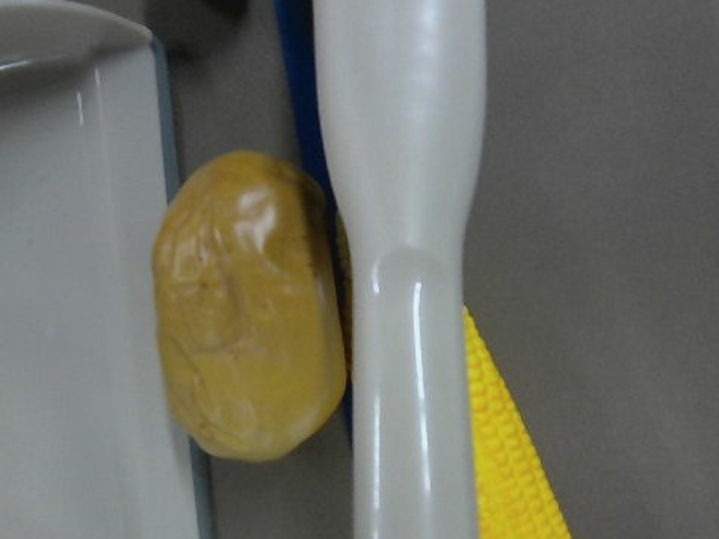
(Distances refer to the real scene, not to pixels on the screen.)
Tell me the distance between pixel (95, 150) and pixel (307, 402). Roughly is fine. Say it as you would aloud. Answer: twelve centimetres
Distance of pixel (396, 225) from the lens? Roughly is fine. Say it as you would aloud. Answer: fourteen centimetres
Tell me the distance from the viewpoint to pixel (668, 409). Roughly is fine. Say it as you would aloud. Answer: twenty-four centimetres
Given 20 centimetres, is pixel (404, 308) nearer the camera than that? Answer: yes
